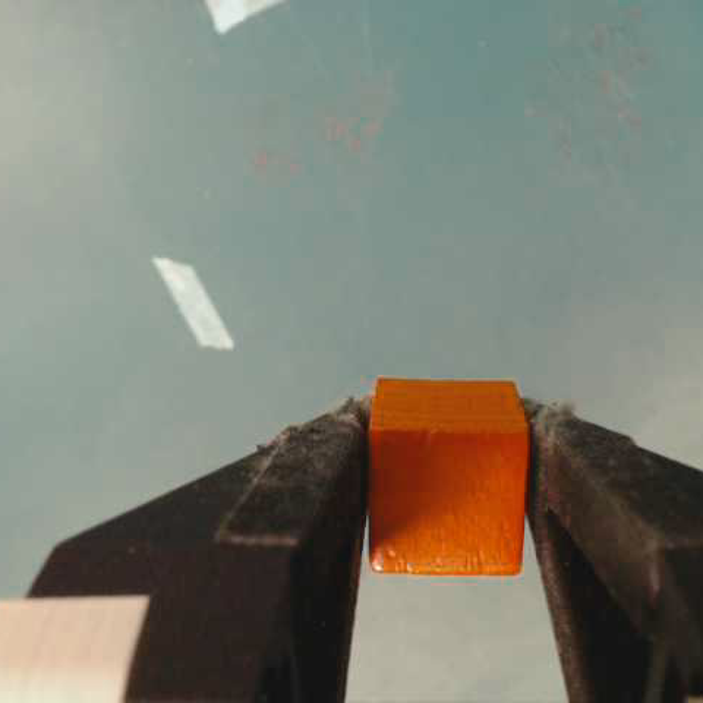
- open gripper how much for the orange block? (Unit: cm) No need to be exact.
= 2
